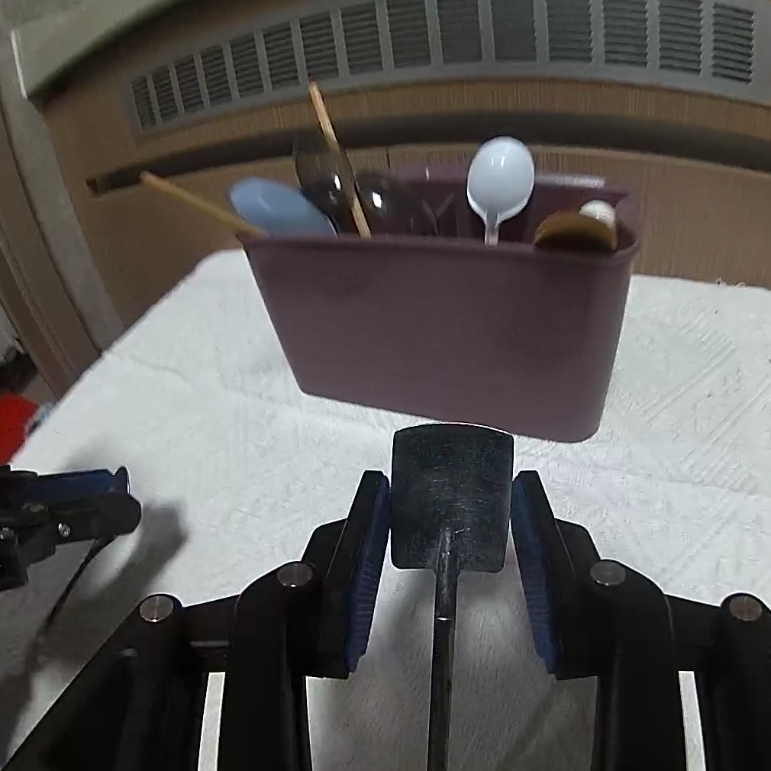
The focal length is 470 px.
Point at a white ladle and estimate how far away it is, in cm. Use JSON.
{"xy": [501, 169], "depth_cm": 21.5}
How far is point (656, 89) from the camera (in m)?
0.251
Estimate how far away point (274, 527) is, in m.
0.199
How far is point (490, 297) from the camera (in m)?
0.179
